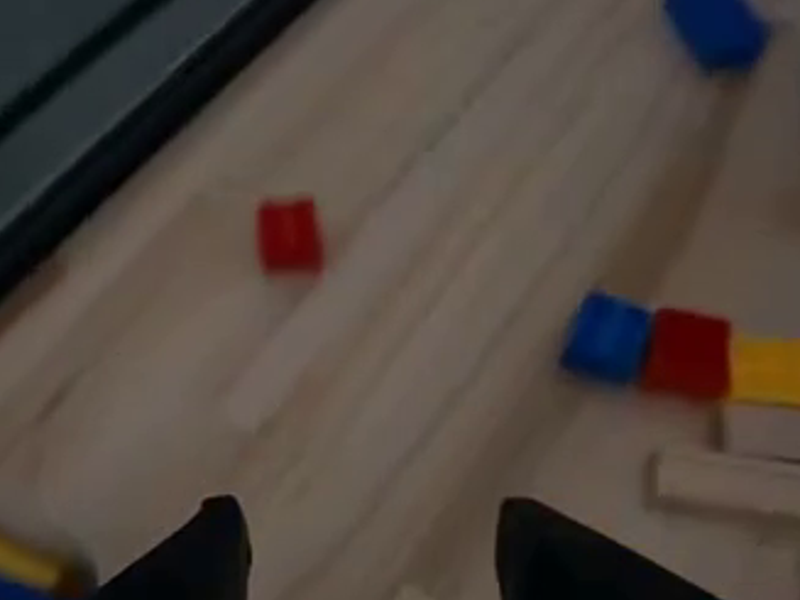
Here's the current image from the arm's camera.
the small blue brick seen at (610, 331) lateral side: Right
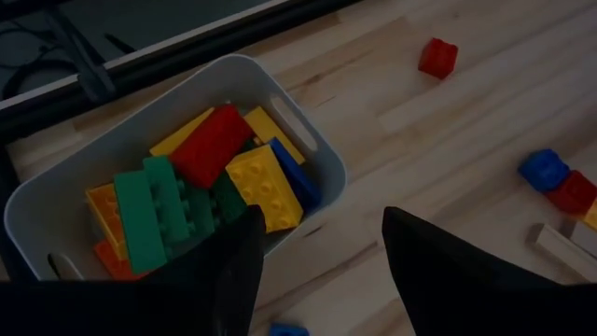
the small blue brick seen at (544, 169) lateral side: Right
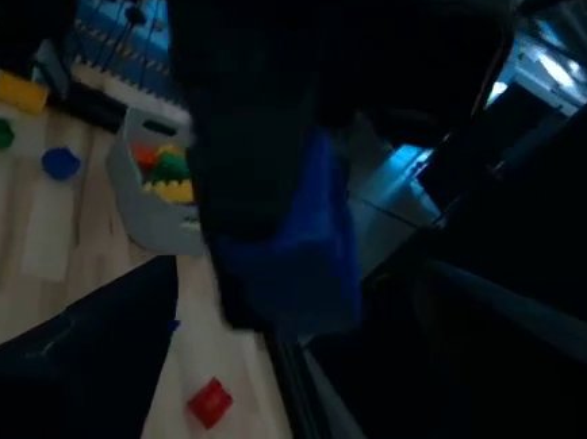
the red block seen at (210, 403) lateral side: Left
